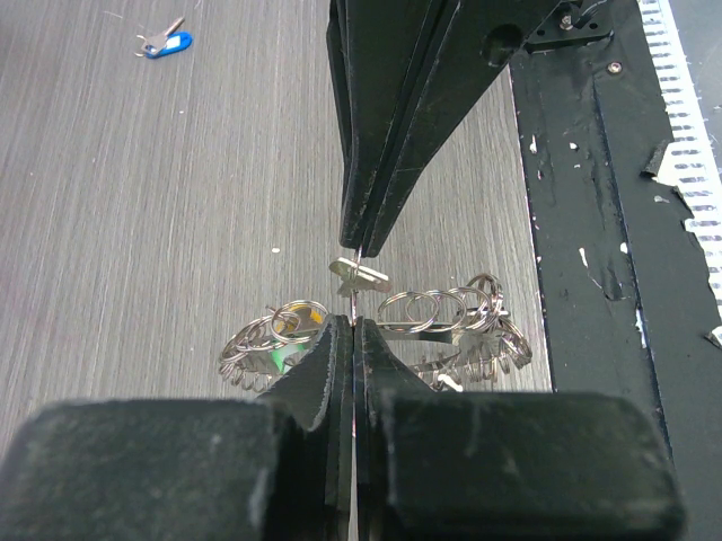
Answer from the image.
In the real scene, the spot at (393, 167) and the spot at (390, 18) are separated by 1.6in, point to point.
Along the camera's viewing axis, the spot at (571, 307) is 11.5in out.
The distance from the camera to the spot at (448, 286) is 12.3in.
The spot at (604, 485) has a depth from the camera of 1.2in.
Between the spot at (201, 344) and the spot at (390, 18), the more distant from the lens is the spot at (201, 344).
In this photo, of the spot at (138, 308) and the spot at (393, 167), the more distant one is the spot at (138, 308).
